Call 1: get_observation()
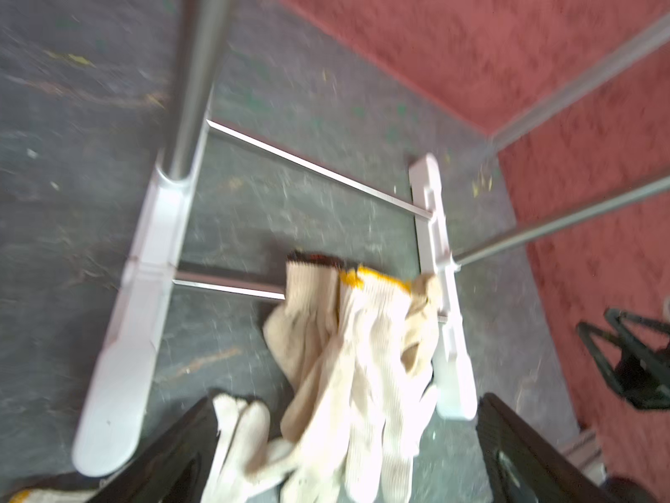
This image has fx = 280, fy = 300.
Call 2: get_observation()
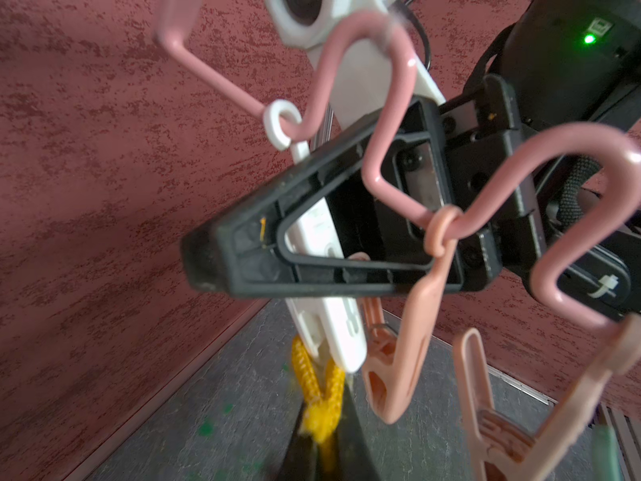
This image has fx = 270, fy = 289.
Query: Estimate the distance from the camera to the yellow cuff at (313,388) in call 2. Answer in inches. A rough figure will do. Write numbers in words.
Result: Three inches
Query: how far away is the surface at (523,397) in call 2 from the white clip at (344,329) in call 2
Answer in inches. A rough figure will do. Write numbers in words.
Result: Twenty-seven inches
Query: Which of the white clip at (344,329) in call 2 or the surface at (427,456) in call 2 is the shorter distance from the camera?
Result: The white clip at (344,329) in call 2
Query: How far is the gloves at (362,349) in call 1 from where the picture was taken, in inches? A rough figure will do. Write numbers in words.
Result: Eleven inches
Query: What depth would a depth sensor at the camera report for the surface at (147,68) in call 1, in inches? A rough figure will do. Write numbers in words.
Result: Twelve inches
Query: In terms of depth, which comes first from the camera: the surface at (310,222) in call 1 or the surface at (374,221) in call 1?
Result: The surface at (310,222) in call 1
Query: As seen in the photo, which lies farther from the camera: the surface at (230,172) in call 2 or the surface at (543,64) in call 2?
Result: The surface at (230,172) in call 2
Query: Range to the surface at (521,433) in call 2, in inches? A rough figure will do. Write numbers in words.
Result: Three inches
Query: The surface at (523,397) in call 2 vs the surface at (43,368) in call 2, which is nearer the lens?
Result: The surface at (43,368) in call 2
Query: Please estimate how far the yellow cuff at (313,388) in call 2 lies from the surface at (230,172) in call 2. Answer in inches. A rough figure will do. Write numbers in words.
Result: Sixteen inches
